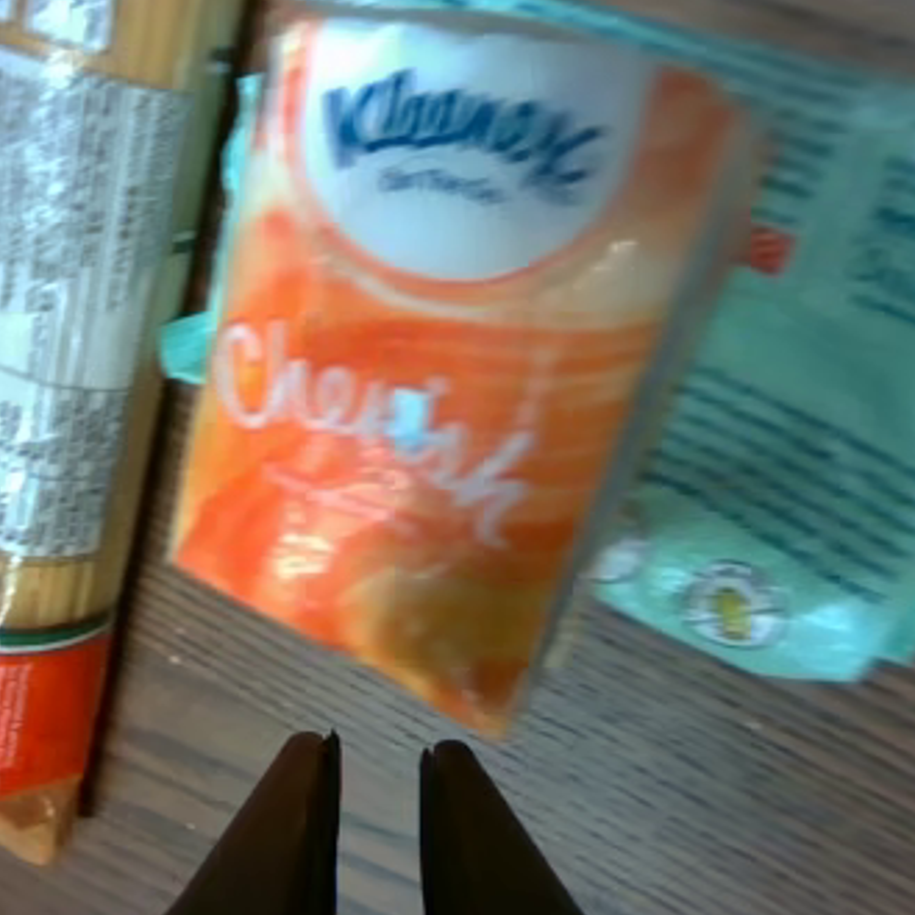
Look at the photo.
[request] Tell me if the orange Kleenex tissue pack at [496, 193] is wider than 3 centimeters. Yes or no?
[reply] yes
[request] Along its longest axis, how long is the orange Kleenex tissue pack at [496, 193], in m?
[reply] Measured end to end, the orange Kleenex tissue pack at [496, 193] is approximately 0.072 meters.
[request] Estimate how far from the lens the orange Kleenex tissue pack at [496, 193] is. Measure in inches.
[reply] From the lens, the orange Kleenex tissue pack at [496, 193] is about 3.5 inches away.
